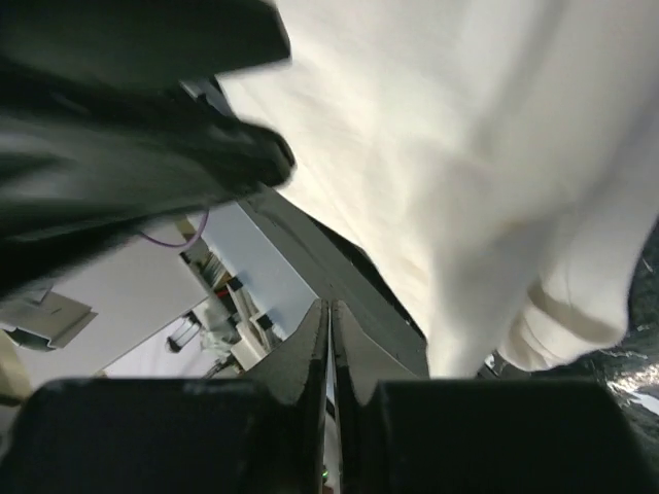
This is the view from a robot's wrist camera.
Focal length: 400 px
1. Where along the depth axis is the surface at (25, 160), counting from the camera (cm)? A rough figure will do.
Roughly 7 cm
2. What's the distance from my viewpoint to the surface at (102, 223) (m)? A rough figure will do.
Roughly 0.09 m
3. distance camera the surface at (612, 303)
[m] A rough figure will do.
Roughly 0.15 m
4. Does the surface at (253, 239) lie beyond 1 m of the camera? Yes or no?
No
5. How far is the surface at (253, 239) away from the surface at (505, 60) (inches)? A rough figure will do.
Roughly 17 in
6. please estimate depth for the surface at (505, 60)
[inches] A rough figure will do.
Roughly 5 in
